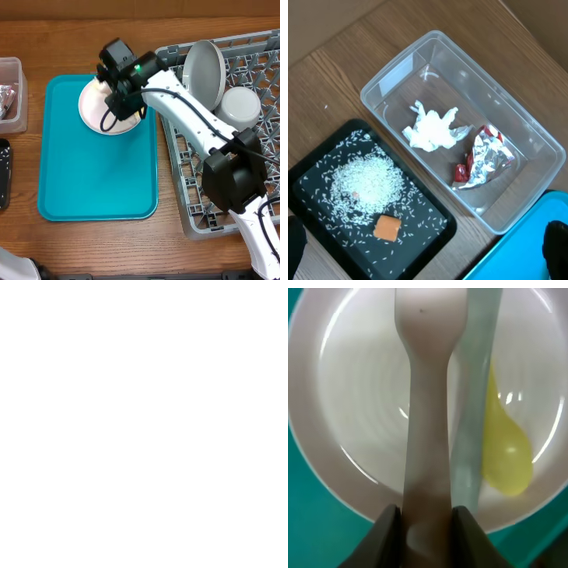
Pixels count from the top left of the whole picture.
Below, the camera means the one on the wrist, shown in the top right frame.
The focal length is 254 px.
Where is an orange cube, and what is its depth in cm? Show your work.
Location: (387, 228)
Edge pixels: (384, 239), (390, 216)
Size in the image = sqrt((390 - 384)^2 + (239 - 216)^2) = 24 px
True size ≈ 3.8 cm
Distance from the camera = focal length * true size / size in the image = 254 * 3.8 / 24 = 40.2 cm
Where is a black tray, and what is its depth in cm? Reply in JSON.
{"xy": [304, 195], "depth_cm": 44.8}
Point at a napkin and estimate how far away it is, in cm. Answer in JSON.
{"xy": [436, 131], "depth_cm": 45.8}
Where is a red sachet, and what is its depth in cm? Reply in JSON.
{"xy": [462, 172], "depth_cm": 44.4}
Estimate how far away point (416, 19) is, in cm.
54.6
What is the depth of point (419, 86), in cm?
51.5
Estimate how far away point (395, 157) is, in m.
0.478
